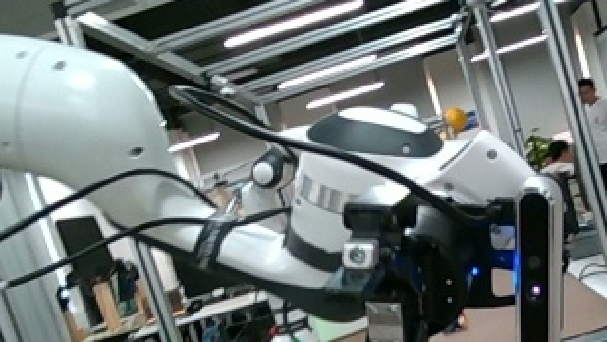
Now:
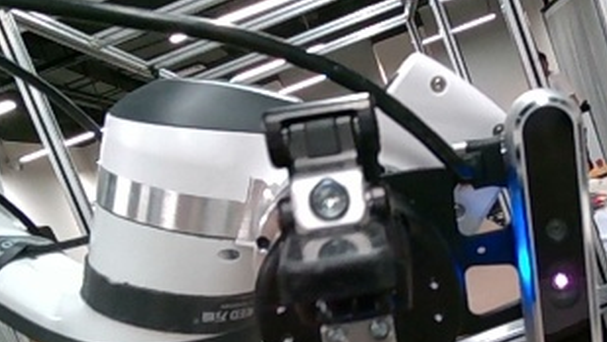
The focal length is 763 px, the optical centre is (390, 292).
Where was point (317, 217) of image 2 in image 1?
moved
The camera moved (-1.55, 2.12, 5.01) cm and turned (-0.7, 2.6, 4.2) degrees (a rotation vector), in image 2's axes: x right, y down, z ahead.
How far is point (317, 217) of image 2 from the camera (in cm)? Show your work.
Match in image 1: it moved, so can't triangulate
Depth ~ 20.7 cm
